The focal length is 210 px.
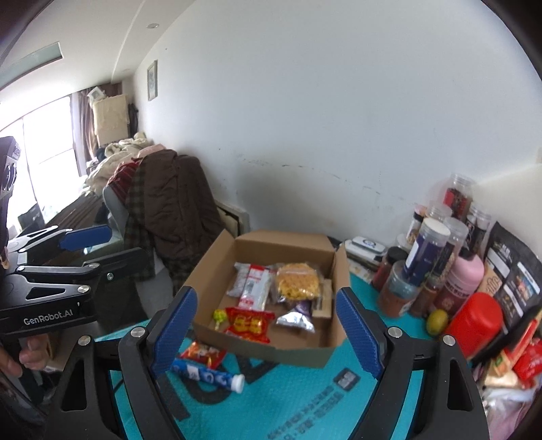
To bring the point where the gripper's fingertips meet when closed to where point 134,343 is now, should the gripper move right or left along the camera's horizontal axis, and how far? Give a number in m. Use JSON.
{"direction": "left", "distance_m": 0.054}

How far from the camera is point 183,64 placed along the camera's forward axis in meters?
0.925

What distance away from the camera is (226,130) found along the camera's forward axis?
873 millimetres

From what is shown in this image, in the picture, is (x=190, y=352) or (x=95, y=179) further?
(x=95, y=179)

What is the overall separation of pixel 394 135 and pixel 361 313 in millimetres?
505

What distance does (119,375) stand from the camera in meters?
0.235

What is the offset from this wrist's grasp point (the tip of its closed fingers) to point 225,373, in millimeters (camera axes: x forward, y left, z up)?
(136, 67, -186)

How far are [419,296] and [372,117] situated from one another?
1.457ft

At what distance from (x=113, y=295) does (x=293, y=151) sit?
1078mm

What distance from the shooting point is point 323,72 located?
0.461 m

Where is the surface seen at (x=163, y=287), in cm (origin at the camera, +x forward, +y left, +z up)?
(76.1, 42.6, -23.4)

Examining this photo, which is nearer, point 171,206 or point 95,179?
point 171,206

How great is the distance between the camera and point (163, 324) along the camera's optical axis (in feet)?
0.248

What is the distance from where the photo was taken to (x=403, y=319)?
0.365 m

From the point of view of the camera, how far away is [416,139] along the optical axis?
0.369 meters

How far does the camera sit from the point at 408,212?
0.456 m

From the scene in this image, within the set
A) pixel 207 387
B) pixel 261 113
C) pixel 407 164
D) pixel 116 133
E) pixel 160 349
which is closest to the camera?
pixel 160 349

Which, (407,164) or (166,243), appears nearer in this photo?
(407,164)

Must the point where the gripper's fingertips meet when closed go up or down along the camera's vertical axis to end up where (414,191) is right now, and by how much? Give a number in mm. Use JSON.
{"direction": "up", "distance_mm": 136}

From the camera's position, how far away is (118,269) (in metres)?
0.110

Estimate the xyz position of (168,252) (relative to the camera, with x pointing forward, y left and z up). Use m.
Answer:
(0.777, 0.402, -0.088)

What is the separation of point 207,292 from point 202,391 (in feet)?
0.600

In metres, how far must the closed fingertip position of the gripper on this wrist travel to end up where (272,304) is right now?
0.312

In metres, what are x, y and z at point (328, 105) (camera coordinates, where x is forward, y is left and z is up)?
(0.503, -0.174, 0.362)

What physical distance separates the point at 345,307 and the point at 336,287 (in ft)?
0.952

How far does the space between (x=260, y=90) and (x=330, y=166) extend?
0.395 meters

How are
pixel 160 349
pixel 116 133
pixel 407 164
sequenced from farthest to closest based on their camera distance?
1. pixel 116 133
2. pixel 407 164
3. pixel 160 349
